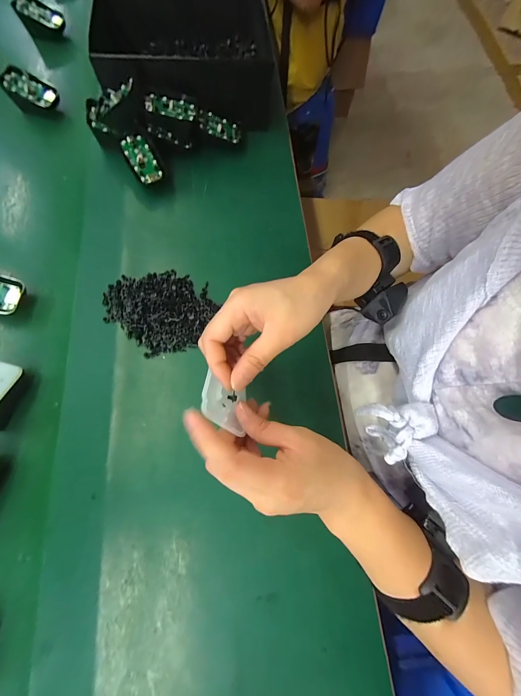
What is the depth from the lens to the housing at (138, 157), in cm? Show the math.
Edge pixels: (128, 135), (155, 183)
Physical size across the view ≈ 7.4 cm
Size in the image = √((155 − 128)² + (183 − 135)²) = 55 px
Focal length ≈ 260 px
Distance from the camera = focal length × physical size ÷ size in the image = 260 × 7.4 ÷ 55 = 35.0 cm
